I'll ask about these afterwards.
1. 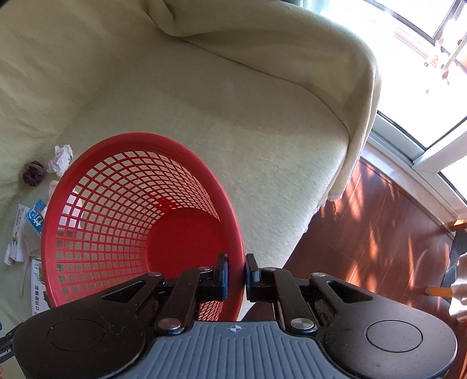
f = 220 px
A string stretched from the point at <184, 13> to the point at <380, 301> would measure 63.0 cm.
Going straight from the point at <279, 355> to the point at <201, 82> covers 50.0 cm.
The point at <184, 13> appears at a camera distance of 42.9 cm.
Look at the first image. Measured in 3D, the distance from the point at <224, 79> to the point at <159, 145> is 37.0 cm.
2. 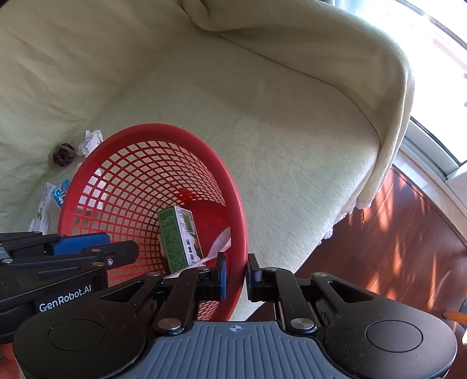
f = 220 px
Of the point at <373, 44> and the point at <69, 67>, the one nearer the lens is the point at <373, 44>.
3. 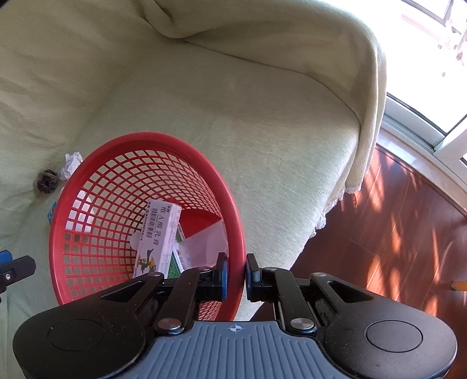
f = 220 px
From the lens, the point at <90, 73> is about 42.1 cm away.
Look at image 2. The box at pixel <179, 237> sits 28.6 cm from the camera.
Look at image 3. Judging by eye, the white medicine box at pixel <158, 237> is 23.5 cm from the camera.
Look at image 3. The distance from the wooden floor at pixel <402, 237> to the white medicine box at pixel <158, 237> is 81.0 cm.
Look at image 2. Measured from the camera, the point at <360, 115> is 39.4 cm away.
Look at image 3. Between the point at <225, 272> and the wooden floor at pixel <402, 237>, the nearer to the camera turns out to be the point at <225, 272>.
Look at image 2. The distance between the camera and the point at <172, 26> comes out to 47.8 cm.
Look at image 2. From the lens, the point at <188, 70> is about 48.2 cm away.
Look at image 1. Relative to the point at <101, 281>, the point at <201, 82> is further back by 25.3 cm.
